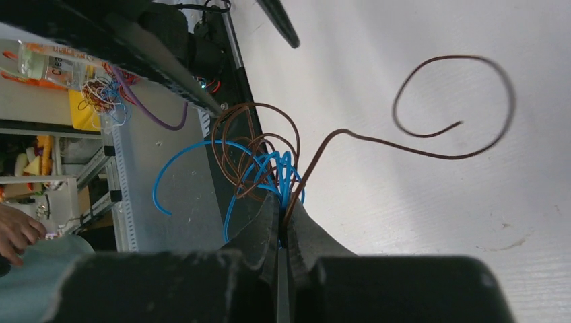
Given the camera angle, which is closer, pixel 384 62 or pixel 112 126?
pixel 384 62

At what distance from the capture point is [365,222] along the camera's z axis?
32.5 centimetres

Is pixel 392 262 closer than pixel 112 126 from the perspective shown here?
Yes

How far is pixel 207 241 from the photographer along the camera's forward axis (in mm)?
509

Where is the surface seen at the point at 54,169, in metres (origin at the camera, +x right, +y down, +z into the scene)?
(-1.868, 0.041, 2.318)

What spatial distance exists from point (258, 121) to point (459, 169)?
0.27 meters

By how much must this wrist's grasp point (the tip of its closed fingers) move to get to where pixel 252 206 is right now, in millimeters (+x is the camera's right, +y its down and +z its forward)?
(-50, 47, 288)

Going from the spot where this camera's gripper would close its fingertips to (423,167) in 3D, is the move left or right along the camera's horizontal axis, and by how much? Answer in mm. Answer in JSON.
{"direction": "right", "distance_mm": 137}

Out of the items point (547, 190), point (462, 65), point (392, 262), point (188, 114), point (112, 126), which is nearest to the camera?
point (392, 262)

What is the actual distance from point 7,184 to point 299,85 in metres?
2.71

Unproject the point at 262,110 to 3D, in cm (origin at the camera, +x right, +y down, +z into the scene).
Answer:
(-3.5, -7.9, 42.7)

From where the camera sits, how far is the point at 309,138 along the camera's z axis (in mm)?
374

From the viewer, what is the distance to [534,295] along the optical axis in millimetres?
234

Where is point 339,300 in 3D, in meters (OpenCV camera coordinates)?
(0.006, 0.014, 0.030)

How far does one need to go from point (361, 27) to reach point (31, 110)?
281.7cm

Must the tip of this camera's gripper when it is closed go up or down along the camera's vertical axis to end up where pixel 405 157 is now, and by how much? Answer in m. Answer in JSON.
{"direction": "up", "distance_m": 0.024}

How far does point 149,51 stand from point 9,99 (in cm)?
284.6

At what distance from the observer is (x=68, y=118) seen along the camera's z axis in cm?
241.1

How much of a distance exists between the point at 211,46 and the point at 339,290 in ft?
1.60

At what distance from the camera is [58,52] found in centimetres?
68.7

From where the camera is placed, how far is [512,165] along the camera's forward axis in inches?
9.56

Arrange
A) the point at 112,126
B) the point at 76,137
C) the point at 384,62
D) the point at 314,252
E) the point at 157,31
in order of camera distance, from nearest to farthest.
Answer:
the point at 314,252, the point at 384,62, the point at 157,31, the point at 112,126, the point at 76,137

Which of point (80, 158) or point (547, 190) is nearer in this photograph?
point (547, 190)

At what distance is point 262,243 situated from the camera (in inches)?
3.27

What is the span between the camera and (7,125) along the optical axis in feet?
6.95

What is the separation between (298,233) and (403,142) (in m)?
0.24

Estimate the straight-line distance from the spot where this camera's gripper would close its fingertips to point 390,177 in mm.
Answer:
194
